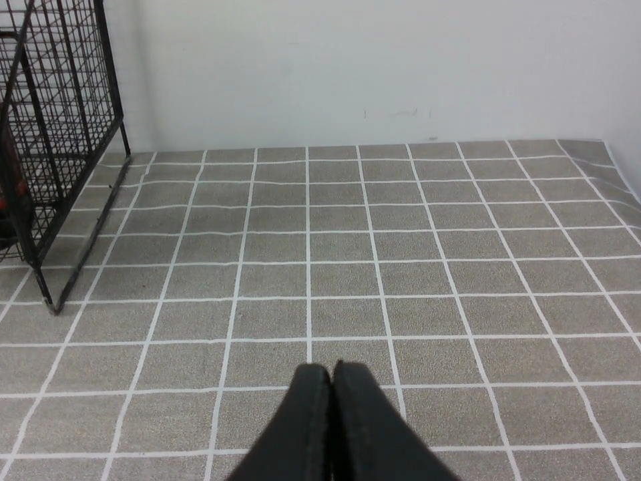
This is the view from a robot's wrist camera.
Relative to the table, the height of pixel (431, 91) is 5.2 cm.
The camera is 24.7 cm above the table.
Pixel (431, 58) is 8.3 cm above the table.
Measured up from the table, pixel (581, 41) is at 9.5 cm.
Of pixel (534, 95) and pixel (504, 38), pixel (534, 95) is lower.
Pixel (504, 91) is 5.1 cm above the table.
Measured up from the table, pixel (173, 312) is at 0.0 cm.
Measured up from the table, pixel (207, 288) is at 0.0 cm.
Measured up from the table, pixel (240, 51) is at 9.1 cm.
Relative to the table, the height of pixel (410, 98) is 4.6 cm.
